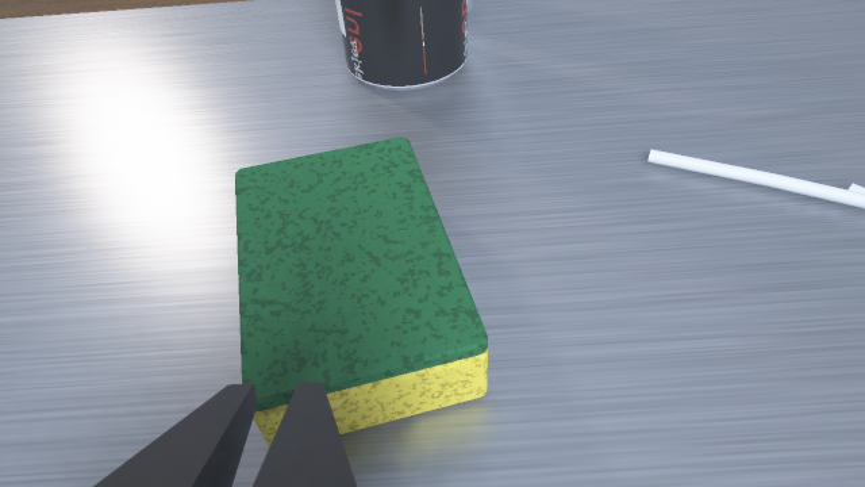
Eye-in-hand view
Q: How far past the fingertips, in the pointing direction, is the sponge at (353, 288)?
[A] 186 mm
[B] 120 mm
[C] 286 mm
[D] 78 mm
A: [D] 78 mm
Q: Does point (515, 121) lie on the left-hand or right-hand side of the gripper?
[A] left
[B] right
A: [B] right
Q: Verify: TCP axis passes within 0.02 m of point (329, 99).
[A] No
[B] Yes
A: [A] No
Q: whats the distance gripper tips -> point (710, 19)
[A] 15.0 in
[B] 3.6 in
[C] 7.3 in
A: [A] 15.0 in
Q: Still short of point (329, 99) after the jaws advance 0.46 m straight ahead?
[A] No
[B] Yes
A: [A] No
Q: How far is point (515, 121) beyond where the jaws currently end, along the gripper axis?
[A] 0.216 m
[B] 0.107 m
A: [A] 0.216 m
